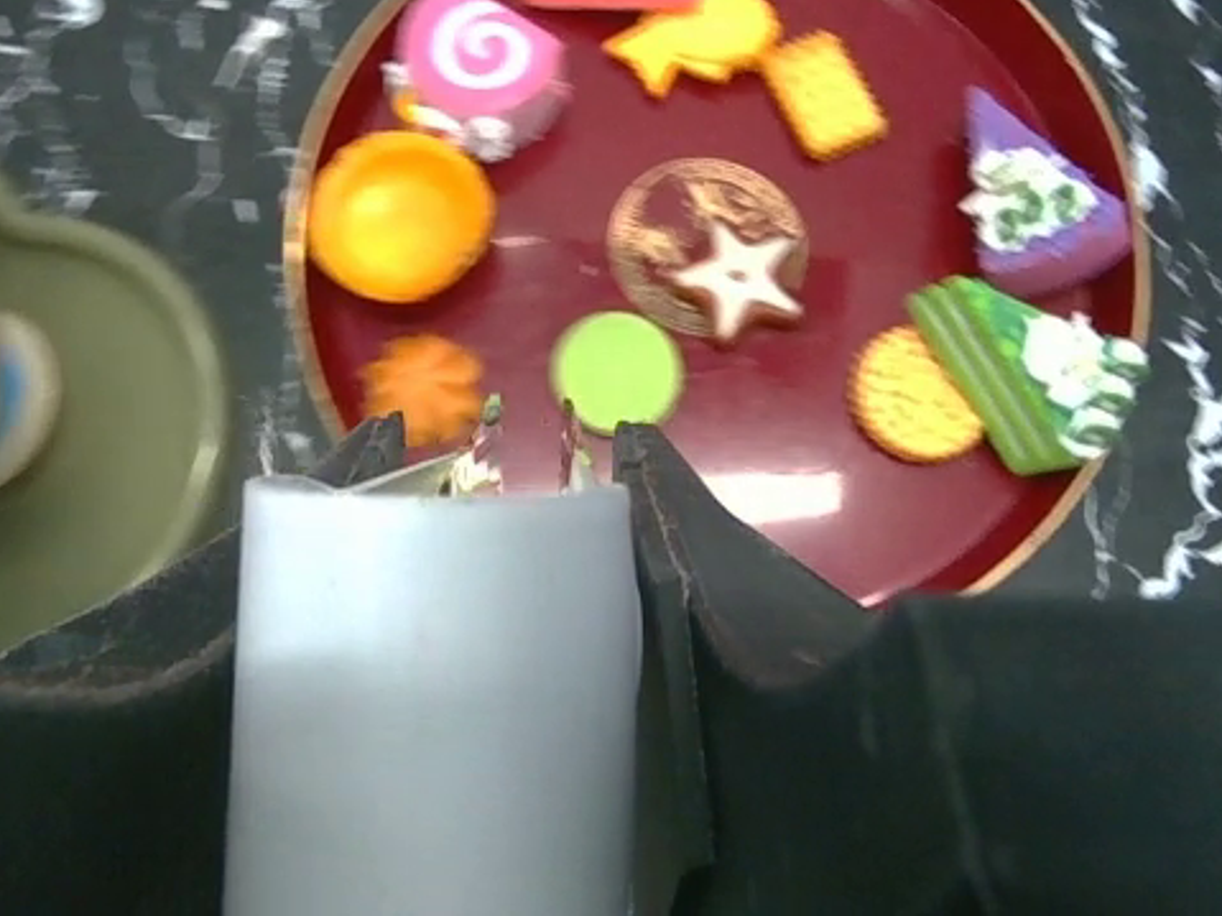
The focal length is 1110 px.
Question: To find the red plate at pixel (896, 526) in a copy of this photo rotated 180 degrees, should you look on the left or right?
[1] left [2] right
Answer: 1

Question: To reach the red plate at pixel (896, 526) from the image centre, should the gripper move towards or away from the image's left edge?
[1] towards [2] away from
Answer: 2

